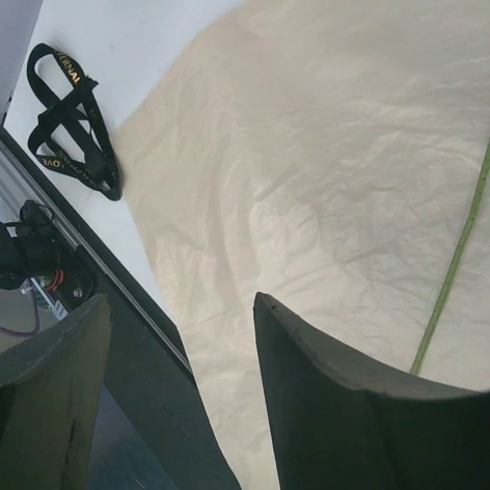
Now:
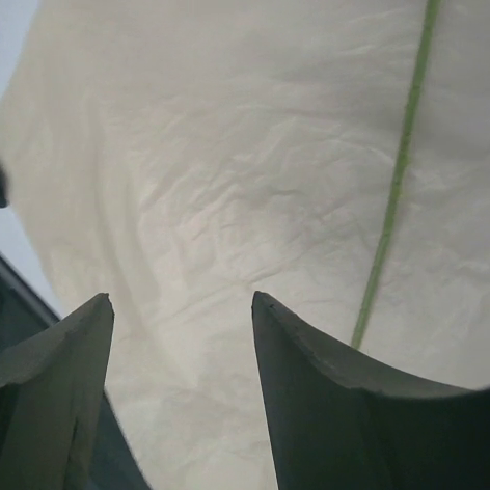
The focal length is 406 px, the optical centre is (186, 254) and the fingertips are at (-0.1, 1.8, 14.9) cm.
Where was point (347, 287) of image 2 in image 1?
[431, 265]
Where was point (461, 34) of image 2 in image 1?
out of view
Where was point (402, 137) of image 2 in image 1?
[489, 146]
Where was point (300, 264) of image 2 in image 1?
[391, 247]
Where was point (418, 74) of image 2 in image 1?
out of view
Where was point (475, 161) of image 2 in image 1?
out of view
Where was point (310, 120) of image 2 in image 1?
[411, 134]
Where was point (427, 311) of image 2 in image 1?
out of view
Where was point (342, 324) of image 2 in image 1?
[424, 297]
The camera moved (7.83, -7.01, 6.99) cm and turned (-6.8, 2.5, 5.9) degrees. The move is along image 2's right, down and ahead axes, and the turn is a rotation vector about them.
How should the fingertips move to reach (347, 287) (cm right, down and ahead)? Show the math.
In image 1: (431, 265)
Lens distortion: small
Corrected for the turn = (431, 265) rotated by (6.8, -2.5, -5.9) degrees = (407, 193)
Shift in y = 193 − 287 = -94 px
Pixels from centre = 193 − 254 = -61 px
Depth = (focal length × move down − pixels from centre × move ahead) ÷ shift = (406 × (-7.01) − (-61) × 6.99) ÷ (-94) = (-2846.06 − (-426.39)) ÷ (-94) = -2419.67 ÷ (-94) = 25.7 cm
Right of the camera = (x − centre x) × depth ÷ focal length = (347 − 186) × 25.7 ÷ 406 = 10.2 cm
Down from the camera = (y − centre y) × depth ÷ focal length = (287 − 254) × 25.7 ÷ 406 = 2.1 cm
Offset = (right, down, depth) − fingertips = (10.2, 2.1, 25.7) − (-0.1, 1.8, 14.9) = (10.3, 0.3, 10.8) cm
Between the fingers? no
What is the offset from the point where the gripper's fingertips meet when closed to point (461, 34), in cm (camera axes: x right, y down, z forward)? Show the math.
In image 1: out of view, so can't triangulate
Depth ≈ 19.6 cm
Right of the camera = (x − centre x) × depth ÷ focal length = (461 − 186) × 19.6 ÷ 406 = 13.3 cm
Down from the camera = (y − centre y) × depth ÷ focal length = (34 − 254) × 19.6 ÷ 406 = -10.6 cm
Offset = (right, down, depth) − fingertips = (13.3, -10.6, 19.6) − (-0.1, 1.8, 14.9) = (13.4, -12.4, 4.7) cm
Between the fingers? no
